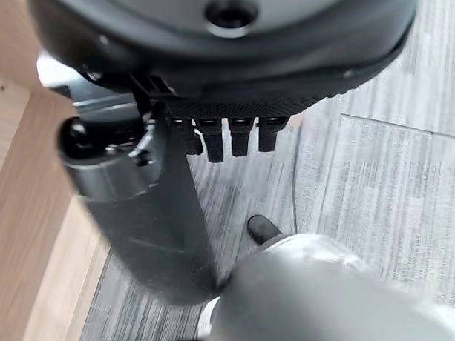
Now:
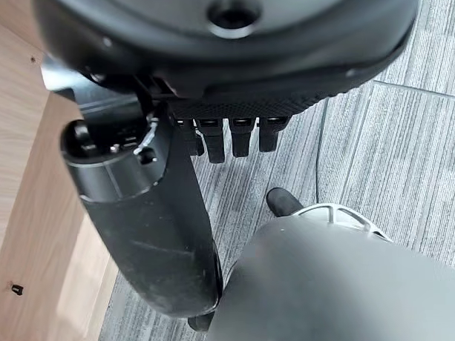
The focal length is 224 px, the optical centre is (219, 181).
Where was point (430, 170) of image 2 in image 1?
[398, 198]
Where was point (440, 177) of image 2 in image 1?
[407, 204]
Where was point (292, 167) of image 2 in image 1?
[270, 195]
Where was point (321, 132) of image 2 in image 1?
[296, 161]
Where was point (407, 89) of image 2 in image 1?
[372, 121]
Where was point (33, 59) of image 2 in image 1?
[2, 88]
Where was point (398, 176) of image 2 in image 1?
[369, 204]
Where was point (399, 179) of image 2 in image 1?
[370, 206]
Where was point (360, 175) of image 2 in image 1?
[334, 203]
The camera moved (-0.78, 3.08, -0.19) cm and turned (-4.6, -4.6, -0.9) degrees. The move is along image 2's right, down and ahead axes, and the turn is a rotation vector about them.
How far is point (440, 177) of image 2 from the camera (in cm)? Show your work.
Match in image 1: (407, 204)
Lens distortion: small
Without the rotation = (407, 204) rotated by (4.6, 4.6, 0.9) degrees = (438, 190)
Shift in y = 190 - 177 = 13 px
Pixels from centre = 190 - 181 = 9 px
Depth = (focal length * move down - pixels from centre * move ahead) / shift = (224 * 3.08 - 9 * (-0.19)) / 13 = (689.92 - (-1.71)) / 13 = 691.63 / 13 = 53.2 cm
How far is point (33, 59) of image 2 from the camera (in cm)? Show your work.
Match in image 1: (2, 88)
Lens distortion: small
Without the rotation = (2, 88) rotated by (4.6, 4.6, 0.9) degrees = (29, 71)
Shift in y = 71 - 59 = 12 px
Pixels from centre = 71 - 181 = -110 px
Depth = (focal length * move down - pixels from centre * move ahead) / shift = (224 * 3.08 - (-110) * (-0.19)) / 12 = (689.92 - 20.9) / 12 = 669.02 / 12 = 55.8 cm
